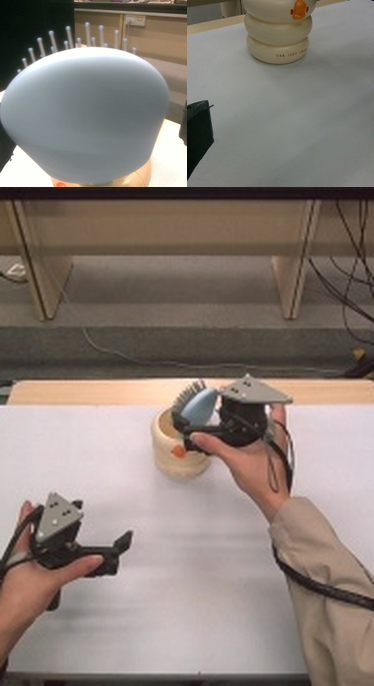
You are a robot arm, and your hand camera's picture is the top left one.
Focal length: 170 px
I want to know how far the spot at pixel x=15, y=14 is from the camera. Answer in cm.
116.3 cm
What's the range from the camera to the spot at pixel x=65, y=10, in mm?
1213 mm
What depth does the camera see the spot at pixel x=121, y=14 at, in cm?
149.3 cm
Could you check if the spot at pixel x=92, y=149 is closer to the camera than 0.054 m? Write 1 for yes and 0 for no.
0
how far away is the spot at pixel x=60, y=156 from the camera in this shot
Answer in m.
0.078 m
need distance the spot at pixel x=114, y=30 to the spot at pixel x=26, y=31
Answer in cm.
80.9 cm
